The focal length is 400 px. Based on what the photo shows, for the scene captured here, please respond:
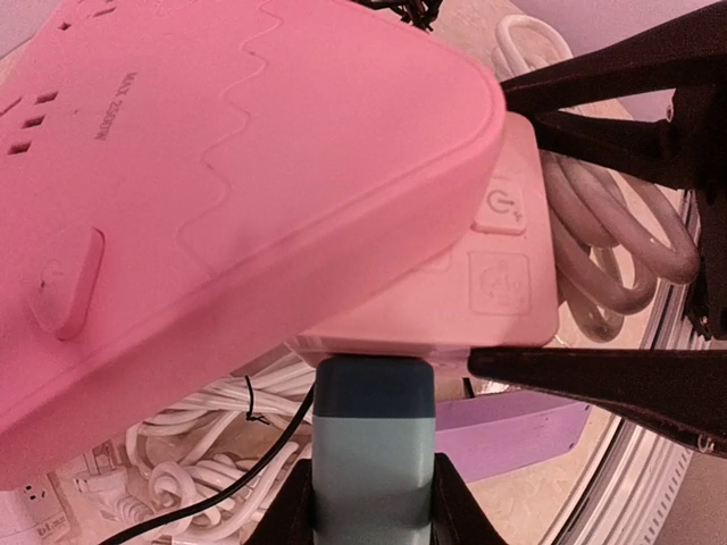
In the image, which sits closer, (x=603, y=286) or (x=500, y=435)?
(x=603, y=286)

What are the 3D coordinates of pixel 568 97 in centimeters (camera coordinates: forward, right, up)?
(8.1, 4.8, 4.2)

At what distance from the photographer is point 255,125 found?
50 mm

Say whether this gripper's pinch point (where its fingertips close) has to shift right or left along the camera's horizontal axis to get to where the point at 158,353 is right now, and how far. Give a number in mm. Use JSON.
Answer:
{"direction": "left", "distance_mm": 27}

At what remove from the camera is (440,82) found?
0.170 feet

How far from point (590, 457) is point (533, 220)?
0.338 metres

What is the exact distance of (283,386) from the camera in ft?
0.726

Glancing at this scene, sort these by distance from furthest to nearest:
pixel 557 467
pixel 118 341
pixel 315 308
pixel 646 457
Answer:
pixel 646 457
pixel 557 467
pixel 315 308
pixel 118 341

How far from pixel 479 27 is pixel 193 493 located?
0.570 metres

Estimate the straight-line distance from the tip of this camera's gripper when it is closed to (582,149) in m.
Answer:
0.102

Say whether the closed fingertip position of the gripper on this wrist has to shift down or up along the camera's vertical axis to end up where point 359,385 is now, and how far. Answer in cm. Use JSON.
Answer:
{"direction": "up", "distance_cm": 2.8}

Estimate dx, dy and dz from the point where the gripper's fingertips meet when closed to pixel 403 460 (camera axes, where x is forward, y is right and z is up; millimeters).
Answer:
(-20, 7, 13)

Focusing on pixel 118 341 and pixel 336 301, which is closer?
pixel 118 341

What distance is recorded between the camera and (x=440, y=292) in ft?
0.242

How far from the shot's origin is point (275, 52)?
55 millimetres

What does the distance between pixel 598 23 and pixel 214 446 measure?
0.743m

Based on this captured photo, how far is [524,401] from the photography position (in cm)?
25.3

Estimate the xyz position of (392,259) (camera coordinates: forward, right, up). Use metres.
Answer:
(0.062, 0.004, 0.002)

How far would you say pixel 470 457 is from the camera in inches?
8.93

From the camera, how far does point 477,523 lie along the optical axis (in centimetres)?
6.1

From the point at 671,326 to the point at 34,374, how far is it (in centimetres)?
55.1

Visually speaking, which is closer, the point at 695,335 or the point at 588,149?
the point at 588,149

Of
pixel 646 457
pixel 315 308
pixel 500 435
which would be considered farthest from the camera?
pixel 646 457

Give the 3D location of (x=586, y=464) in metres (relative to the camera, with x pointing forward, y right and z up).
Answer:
(0.302, 0.204, -0.176)

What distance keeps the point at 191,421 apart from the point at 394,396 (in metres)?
0.197

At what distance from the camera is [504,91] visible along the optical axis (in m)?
0.087

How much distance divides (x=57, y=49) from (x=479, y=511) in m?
0.130
